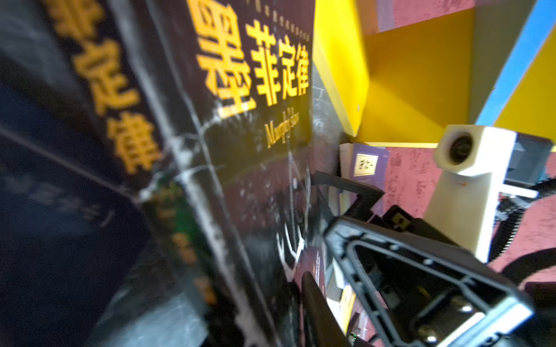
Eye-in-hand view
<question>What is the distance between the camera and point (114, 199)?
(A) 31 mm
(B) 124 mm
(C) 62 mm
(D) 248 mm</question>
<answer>C</answer>
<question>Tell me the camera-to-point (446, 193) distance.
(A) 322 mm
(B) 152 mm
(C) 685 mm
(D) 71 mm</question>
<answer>B</answer>
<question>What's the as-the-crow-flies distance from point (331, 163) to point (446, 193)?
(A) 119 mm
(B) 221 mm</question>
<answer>A</answer>
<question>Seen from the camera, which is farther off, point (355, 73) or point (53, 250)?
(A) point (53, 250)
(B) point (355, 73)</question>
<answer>B</answer>
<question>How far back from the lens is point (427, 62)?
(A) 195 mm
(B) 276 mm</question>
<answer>B</answer>
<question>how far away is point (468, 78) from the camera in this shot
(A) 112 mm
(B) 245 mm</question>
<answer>B</answer>
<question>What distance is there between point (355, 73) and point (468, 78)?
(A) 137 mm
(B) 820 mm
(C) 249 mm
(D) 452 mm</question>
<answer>A</answer>
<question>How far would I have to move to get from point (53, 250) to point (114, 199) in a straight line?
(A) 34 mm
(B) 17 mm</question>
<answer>B</answer>
